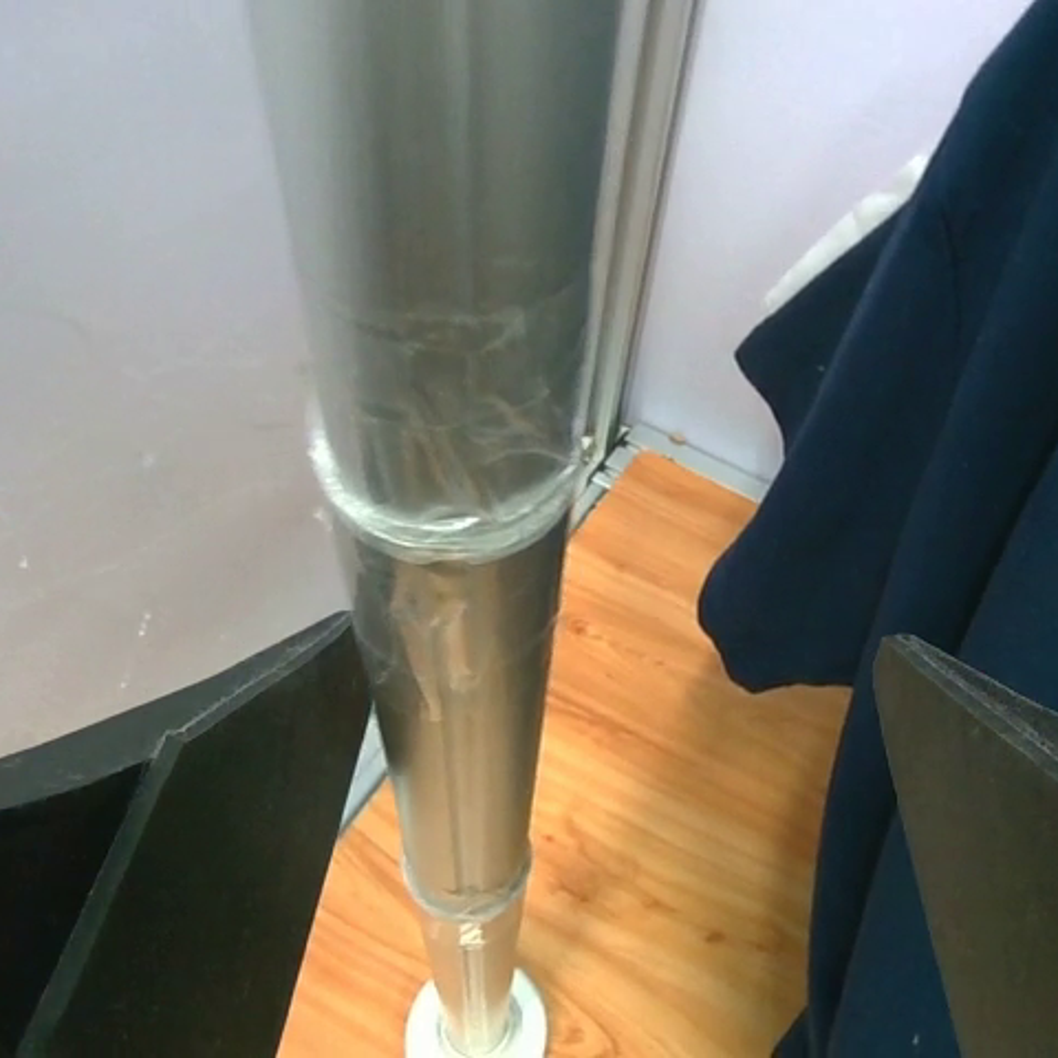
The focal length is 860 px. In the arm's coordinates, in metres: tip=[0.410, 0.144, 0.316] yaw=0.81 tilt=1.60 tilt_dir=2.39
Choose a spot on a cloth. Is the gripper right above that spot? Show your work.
Cloth: pixel (1043, 395)
Where the gripper would land: (533, 1021)
Error right in the image ~ 0.096 m
Error up in the image ~ 0.076 m
Image right, in the arm's axes = (cos(yaw), sin(yaw)) = (cos(0.81), sin(0.81)) = (0.689, 0.724)
Image up, in the arm's axes = (-sin(yaw), cos(yaw)) = (-0.724, 0.689)
Move = error right * image right + error up * image up = 0.096 * (0.689, 0.724) + 0.076 * (-0.724, 0.689) = (0.011, 0.122) m
New position = tip + move = (0.410, 0.144) + (0.011, 0.122) = (0.421, 0.266) m
Distance to move = sqrt(0.011**2 + 0.122**2) = 0.122 m
Lined up (within 0.02 m)? 0.122 >= 0.02, so no
